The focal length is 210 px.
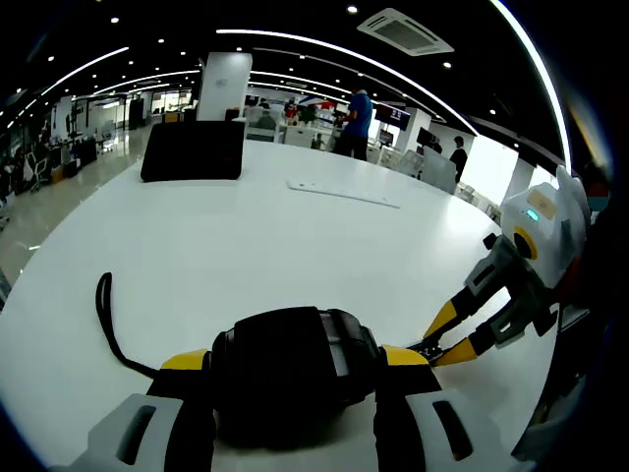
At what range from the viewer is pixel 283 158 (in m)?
0.64

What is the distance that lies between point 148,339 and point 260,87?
7.11 meters

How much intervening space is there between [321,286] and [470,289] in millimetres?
155

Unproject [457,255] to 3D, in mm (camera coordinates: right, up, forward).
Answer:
(333, -11, 363)

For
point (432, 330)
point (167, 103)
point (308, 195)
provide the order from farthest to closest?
point (167, 103)
point (308, 195)
point (432, 330)

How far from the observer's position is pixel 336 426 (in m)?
0.10

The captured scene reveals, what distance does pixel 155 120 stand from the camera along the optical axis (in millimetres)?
3964

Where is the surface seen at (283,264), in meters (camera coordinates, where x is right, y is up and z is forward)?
(-0.022, -0.015, 0.230)

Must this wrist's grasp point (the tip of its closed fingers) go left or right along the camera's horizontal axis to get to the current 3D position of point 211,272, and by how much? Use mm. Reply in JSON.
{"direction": "left", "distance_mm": 95}

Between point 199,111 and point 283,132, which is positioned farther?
point 199,111

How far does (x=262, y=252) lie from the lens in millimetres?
238

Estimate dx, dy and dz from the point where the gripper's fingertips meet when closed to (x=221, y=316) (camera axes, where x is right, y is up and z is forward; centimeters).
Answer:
(-7.2, 0.3, 4.5)

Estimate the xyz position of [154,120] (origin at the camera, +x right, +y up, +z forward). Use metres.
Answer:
(-4.224, 3.687, 3.948)

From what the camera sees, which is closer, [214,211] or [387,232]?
[214,211]

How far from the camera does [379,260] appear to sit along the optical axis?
0.28 m

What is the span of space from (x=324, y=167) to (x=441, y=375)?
64.0cm

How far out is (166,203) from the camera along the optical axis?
28.1 cm

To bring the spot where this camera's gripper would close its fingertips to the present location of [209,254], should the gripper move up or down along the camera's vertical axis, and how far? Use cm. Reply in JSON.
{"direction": "up", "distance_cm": 5.4}

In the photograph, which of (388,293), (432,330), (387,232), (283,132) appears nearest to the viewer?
(432,330)

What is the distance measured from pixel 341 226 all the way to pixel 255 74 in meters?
6.99

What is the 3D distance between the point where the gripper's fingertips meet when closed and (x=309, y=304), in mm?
76

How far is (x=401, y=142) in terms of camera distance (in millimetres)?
5255

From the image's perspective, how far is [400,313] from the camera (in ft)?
0.67

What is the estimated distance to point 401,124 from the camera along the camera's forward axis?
328.1 cm

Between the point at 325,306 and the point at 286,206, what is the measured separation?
0.20 m

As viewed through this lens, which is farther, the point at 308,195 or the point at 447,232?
the point at 447,232

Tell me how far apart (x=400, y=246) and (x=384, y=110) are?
4257 mm
